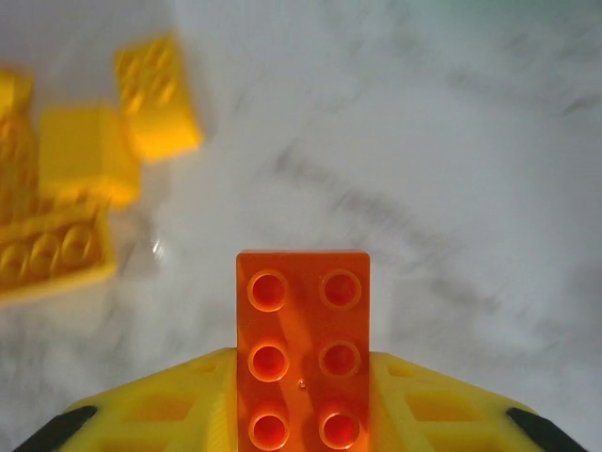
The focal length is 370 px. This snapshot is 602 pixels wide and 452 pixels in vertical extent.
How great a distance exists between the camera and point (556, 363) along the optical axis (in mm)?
162

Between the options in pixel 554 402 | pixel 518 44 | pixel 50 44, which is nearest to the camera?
pixel 554 402

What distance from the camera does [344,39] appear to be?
0.632 feet

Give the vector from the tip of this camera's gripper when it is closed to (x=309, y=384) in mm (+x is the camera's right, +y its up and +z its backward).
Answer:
(1, 1, 11)

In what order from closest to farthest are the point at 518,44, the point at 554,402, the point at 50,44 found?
the point at 554,402, the point at 518,44, the point at 50,44

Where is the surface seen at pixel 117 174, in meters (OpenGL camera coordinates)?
(-0.085, 0.025, -0.170)

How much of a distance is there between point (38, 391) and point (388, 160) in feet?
0.685

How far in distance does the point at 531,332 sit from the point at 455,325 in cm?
3.3

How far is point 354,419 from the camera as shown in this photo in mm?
81

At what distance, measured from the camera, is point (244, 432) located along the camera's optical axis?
0.269 feet

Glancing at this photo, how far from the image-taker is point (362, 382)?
0.082 m

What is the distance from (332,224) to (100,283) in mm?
122

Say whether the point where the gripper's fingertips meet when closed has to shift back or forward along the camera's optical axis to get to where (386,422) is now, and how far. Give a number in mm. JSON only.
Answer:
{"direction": "back", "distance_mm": 27}

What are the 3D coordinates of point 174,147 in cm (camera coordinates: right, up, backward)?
(-6.4, 4.2, -18.8)

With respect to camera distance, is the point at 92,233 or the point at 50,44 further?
the point at 50,44

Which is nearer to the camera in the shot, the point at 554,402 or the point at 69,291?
the point at 554,402

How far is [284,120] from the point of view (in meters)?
0.190

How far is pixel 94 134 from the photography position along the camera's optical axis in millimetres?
164

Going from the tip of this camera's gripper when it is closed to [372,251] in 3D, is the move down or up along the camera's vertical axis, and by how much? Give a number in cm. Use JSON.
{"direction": "up", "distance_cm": 2.5}

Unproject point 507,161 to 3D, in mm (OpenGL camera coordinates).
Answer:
(99, 32, -176)

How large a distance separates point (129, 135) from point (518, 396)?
21.6 cm

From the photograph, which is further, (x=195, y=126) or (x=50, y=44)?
(x=50, y=44)

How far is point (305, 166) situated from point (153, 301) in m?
0.101

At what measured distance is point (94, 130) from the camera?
0.165 meters

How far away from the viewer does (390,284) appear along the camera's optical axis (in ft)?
0.570

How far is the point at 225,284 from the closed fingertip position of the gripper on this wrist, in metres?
0.096

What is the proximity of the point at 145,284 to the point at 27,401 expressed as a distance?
0.269 ft
